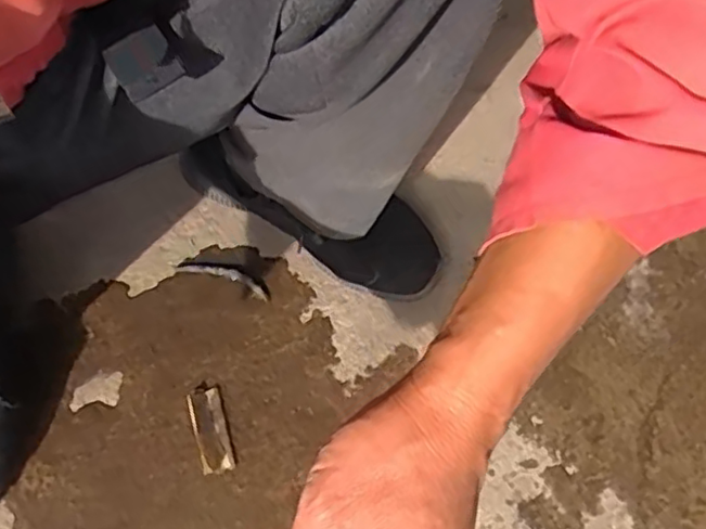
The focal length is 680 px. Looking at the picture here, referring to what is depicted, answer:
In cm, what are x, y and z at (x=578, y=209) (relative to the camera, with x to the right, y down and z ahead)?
(8.3, -2.0, 25.0)

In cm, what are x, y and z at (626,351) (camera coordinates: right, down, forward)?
(25.1, 8.0, 62.0)

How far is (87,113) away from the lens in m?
0.412

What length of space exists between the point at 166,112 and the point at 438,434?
0.272 meters

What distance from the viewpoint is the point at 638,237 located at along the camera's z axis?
260 millimetres

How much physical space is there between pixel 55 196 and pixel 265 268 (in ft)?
0.698

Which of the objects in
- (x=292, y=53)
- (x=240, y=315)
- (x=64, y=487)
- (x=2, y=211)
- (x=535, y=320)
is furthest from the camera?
(x=240, y=315)

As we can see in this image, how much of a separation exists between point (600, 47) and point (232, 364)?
42.9 centimetres

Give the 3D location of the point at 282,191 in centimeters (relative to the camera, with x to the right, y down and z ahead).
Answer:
(-5.5, -5.7, 53.1)

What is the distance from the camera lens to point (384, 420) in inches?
10.19

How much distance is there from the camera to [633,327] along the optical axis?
0.632m

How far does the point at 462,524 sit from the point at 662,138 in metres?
0.160

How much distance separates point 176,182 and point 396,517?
504 mm

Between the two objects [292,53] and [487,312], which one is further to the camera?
[292,53]

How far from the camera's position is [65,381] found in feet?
1.913

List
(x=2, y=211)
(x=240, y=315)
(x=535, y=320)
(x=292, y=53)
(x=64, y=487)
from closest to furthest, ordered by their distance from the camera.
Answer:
(x=535, y=320)
(x=292, y=53)
(x=2, y=211)
(x=64, y=487)
(x=240, y=315)

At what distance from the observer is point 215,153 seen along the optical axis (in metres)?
0.602

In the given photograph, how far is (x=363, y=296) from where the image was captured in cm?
63.3

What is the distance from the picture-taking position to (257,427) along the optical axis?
1.902 feet

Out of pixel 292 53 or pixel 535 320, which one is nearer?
pixel 535 320

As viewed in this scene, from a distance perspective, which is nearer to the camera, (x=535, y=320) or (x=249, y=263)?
(x=535, y=320)

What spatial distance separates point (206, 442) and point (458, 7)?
0.401 meters

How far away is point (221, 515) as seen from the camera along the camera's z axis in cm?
54.7
